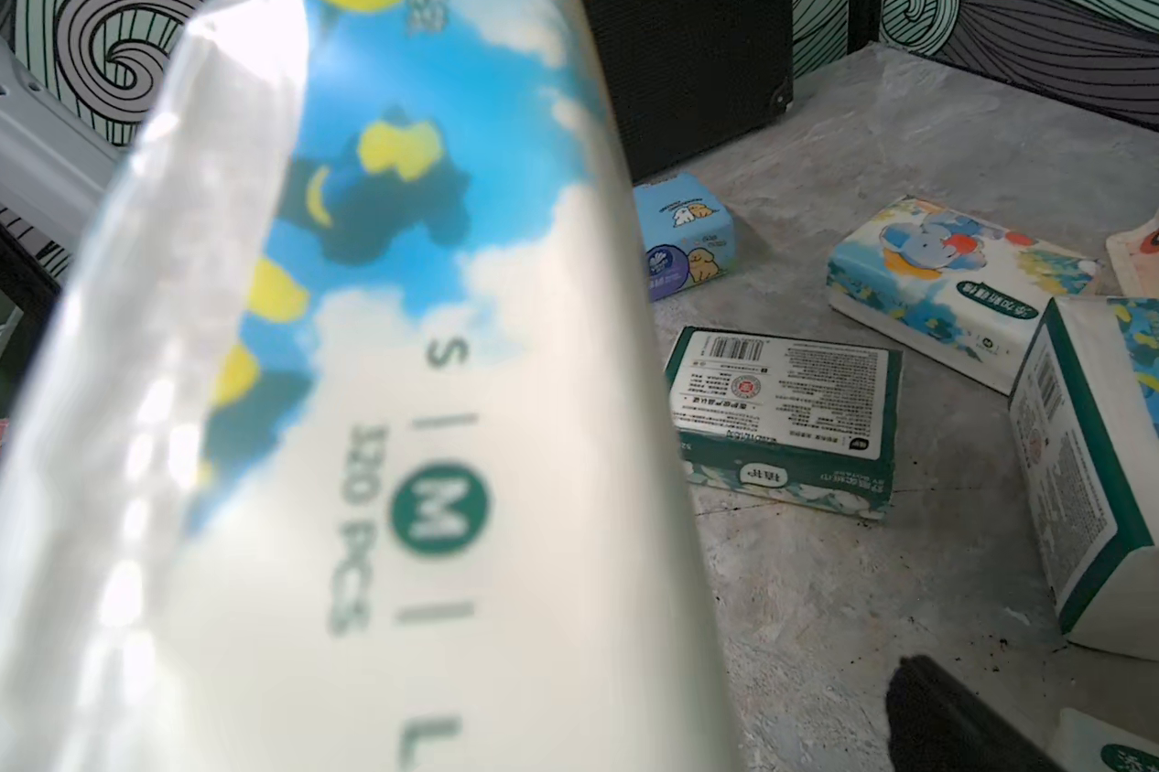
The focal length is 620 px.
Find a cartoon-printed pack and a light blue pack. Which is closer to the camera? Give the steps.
Cartoon-printed pack: at (932, 275), depth ~ 41.3 cm
Light blue pack: at (682, 219), depth ~ 51.7 cm
Depths: 41.3 < 51.7
Answer: cartoon-printed pack
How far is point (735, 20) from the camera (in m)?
0.615
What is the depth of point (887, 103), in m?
0.697
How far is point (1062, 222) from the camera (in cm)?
49.8
